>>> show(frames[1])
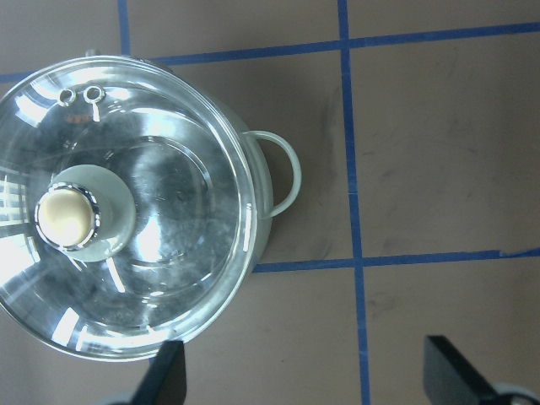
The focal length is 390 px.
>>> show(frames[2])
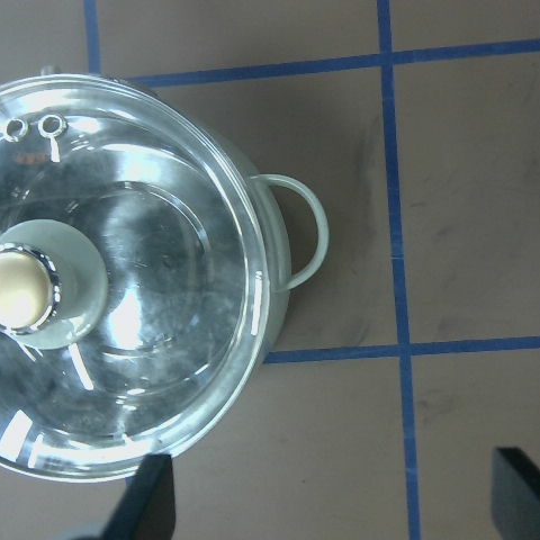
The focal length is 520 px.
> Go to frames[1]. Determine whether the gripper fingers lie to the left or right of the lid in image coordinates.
right
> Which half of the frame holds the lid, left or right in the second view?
left
